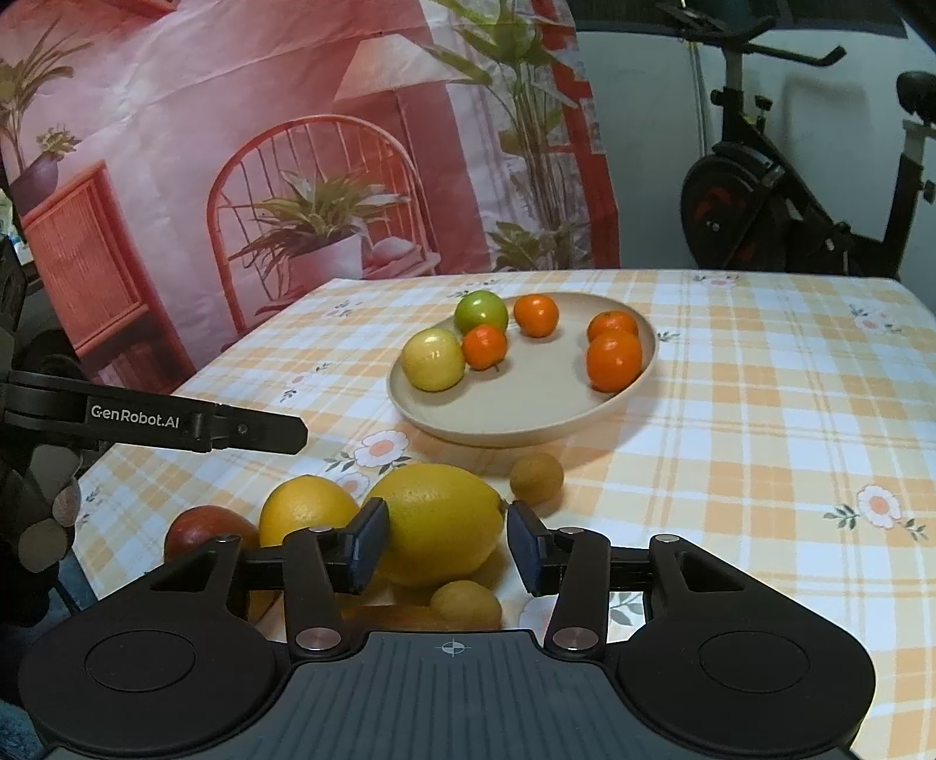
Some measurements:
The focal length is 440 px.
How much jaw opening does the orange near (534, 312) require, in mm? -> 37
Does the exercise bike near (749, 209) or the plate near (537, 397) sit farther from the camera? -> exercise bike
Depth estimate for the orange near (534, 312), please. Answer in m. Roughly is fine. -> 0.34
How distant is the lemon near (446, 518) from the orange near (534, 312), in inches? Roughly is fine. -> 10
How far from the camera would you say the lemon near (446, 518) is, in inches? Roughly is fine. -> 5
